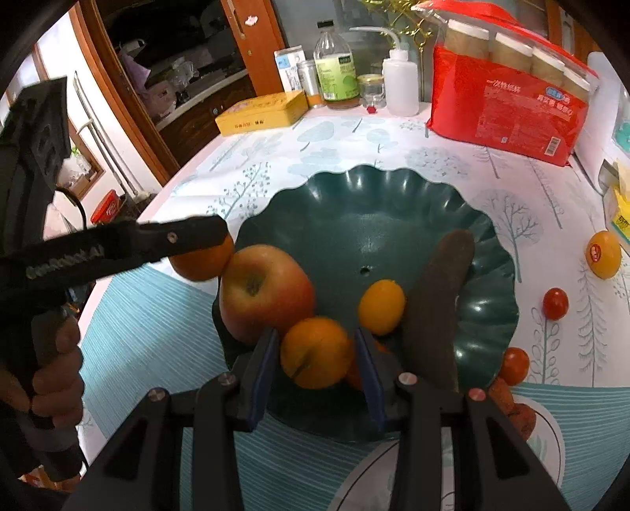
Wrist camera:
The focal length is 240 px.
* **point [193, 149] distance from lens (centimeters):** 108.3
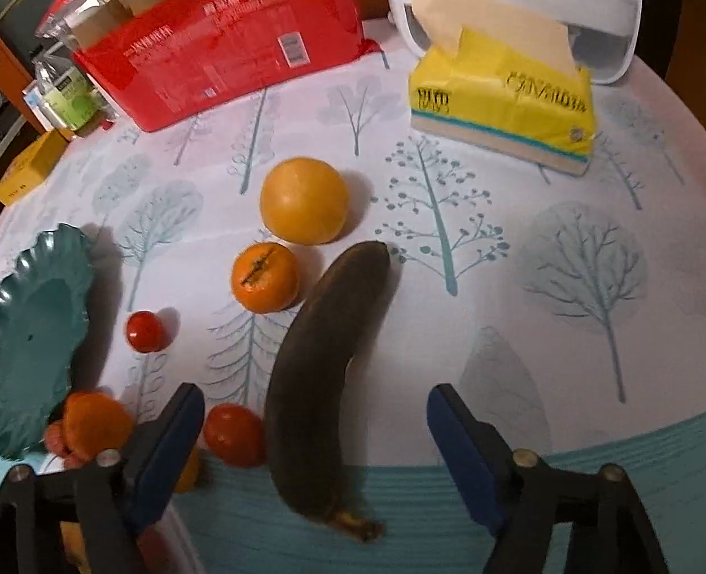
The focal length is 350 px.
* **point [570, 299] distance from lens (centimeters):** 16.8
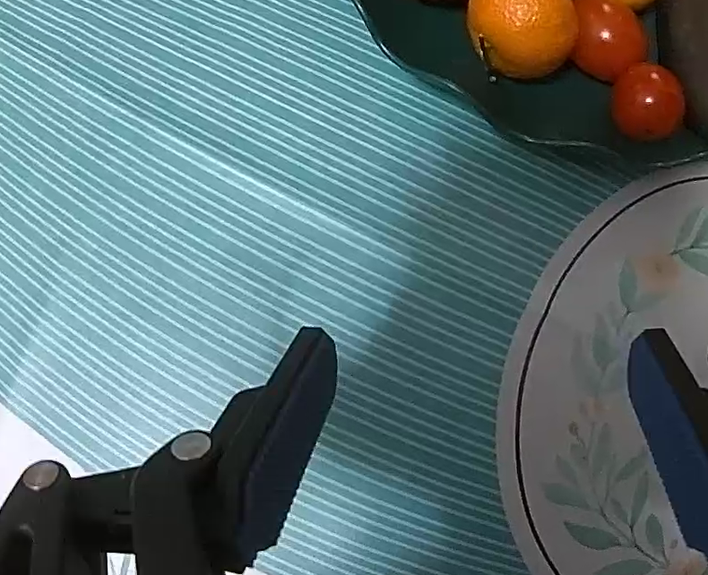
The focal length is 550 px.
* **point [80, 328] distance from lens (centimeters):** 17.8
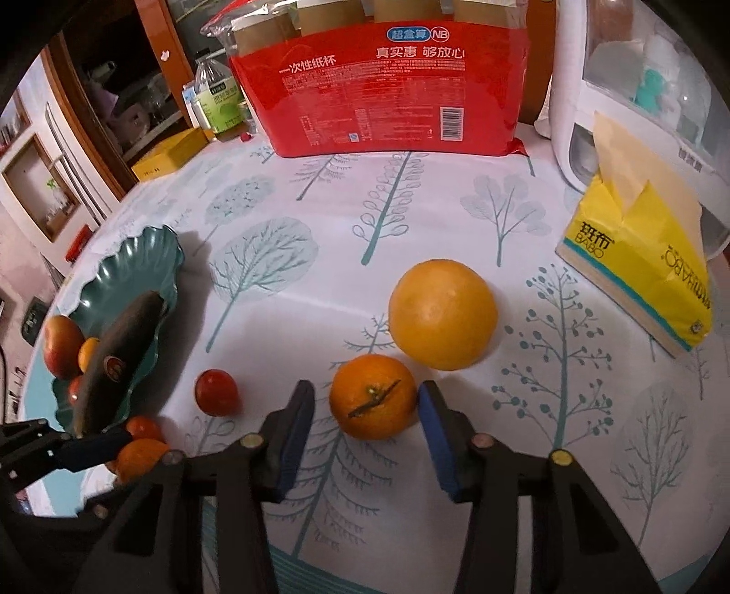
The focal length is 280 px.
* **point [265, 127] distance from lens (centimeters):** 25.2
